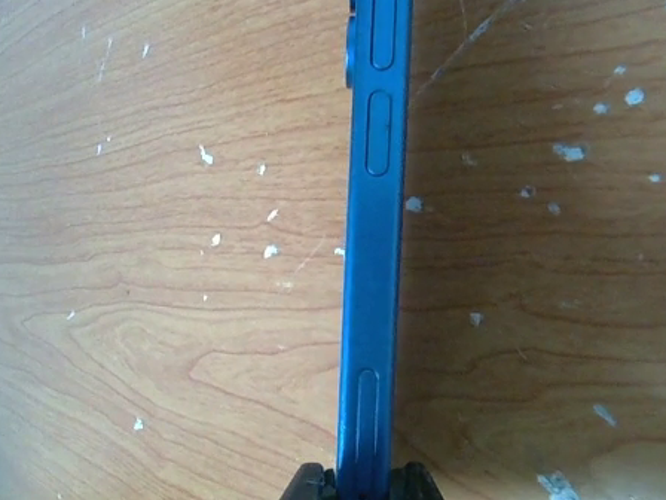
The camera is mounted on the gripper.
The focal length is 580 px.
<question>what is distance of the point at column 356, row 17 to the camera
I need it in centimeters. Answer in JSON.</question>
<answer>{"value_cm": 8.0}</answer>
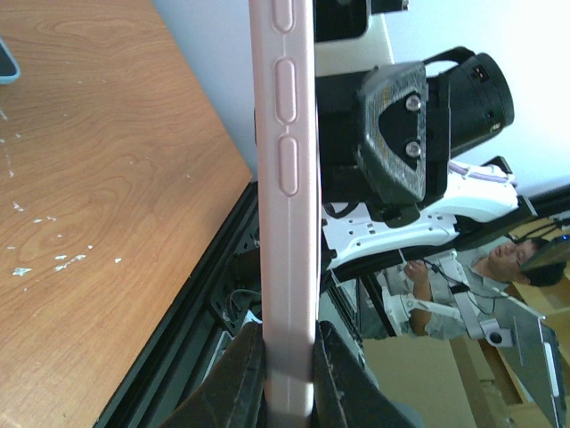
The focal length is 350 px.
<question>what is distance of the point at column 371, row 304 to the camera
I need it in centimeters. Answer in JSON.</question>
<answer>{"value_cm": 140.4}</answer>
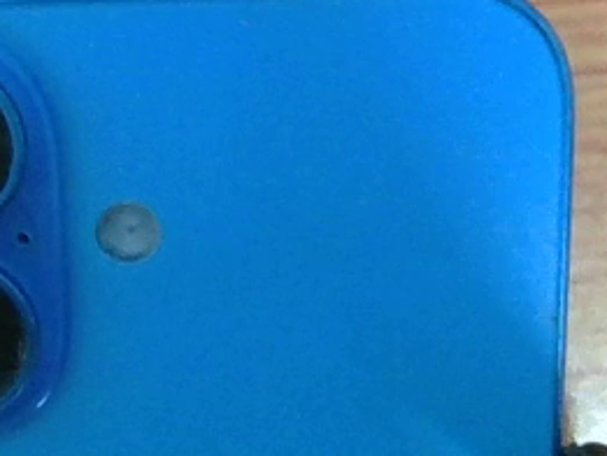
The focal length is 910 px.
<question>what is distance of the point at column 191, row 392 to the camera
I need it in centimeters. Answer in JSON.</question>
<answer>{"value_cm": 8.7}</answer>
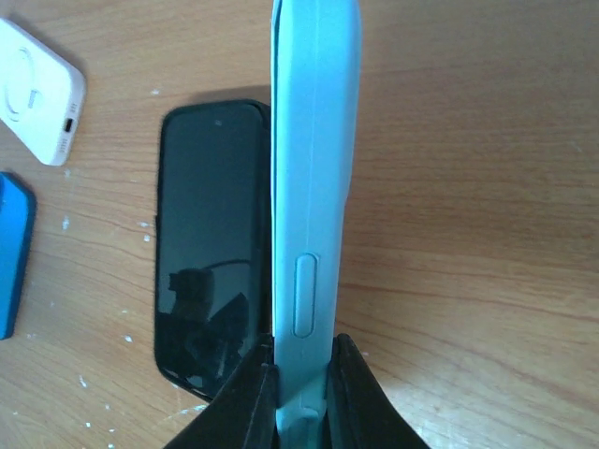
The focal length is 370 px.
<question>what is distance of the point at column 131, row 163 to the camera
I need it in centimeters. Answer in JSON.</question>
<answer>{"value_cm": 23.5}</answer>
